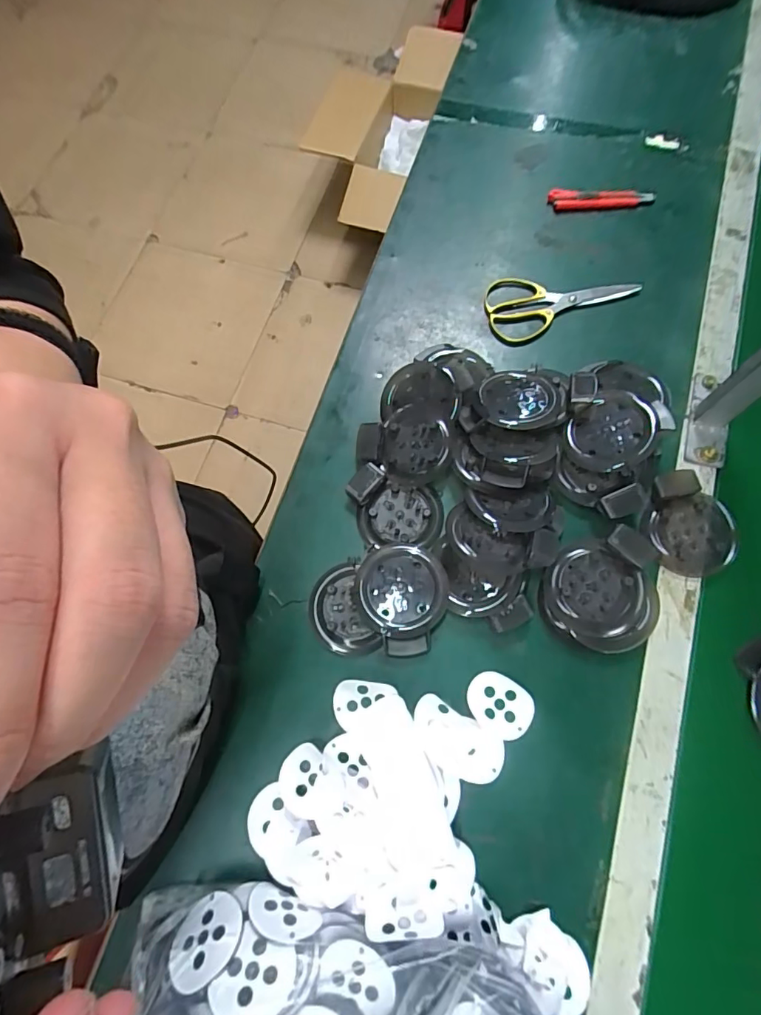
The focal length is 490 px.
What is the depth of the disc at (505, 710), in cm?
45.6
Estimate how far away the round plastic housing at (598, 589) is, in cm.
46.2
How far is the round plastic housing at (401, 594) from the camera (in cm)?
48.7
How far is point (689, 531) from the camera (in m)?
0.482
